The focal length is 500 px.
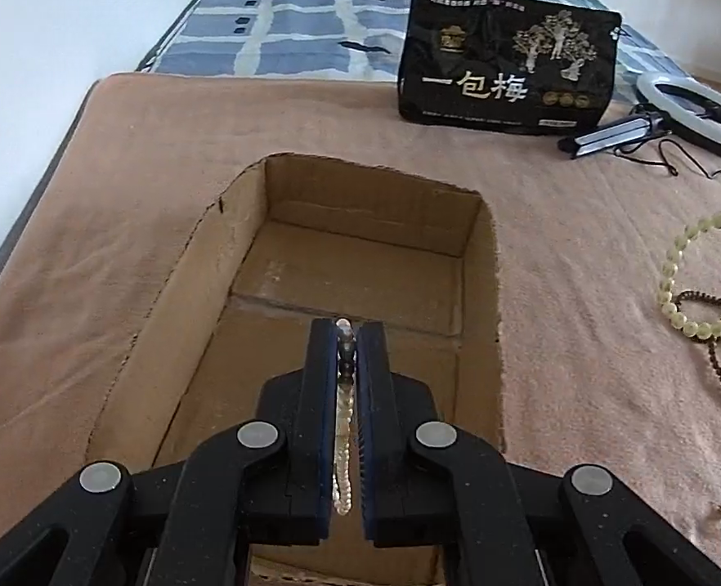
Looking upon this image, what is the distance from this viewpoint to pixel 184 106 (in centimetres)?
48.7

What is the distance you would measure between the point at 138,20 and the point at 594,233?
64.2cm

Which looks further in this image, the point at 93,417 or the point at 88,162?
the point at 88,162

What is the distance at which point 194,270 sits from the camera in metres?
0.286

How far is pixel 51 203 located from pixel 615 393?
18.34 inches

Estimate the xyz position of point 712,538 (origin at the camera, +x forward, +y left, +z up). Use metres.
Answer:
(0.236, -0.221, -0.168)

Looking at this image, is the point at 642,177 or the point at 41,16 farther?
the point at 642,177

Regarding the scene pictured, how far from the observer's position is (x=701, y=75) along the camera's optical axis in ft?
5.516

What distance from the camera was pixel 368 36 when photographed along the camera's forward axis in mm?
692

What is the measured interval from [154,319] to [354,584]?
16.2 centimetres

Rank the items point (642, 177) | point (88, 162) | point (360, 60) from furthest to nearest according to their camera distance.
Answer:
1. point (360, 60)
2. point (642, 177)
3. point (88, 162)

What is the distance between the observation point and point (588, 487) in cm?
7.0

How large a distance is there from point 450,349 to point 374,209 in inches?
4.63

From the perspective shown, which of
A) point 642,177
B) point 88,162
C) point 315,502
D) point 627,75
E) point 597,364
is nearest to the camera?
point 315,502

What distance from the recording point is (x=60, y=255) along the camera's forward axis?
34.1 cm

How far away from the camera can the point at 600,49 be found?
1.486 feet

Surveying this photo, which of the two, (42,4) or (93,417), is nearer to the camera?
(93,417)

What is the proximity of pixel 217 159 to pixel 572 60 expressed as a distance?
0.381 m

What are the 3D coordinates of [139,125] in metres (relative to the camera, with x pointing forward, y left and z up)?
(0.459, 0.227, 0.165)

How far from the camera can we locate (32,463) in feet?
0.779

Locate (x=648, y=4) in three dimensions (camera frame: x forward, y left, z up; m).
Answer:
(1.459, -1.126, 1.039)

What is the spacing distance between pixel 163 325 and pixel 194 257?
50 millimetres

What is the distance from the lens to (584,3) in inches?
41.92
